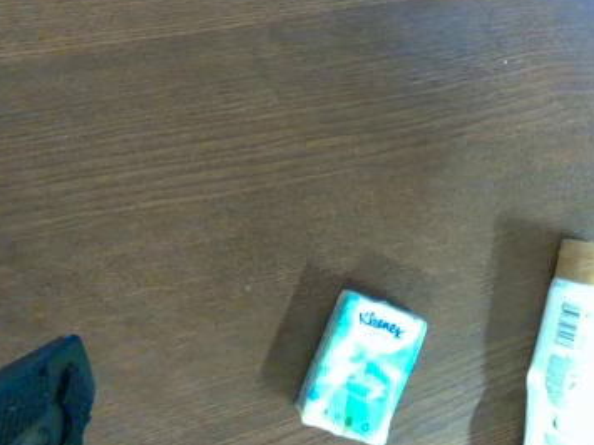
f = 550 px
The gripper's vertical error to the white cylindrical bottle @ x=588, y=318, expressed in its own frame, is 154 millimetres down.
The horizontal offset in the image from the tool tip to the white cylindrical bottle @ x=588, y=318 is 138 millimetres to the right.
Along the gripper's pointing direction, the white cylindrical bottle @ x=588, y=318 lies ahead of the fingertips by 186 millimetres.
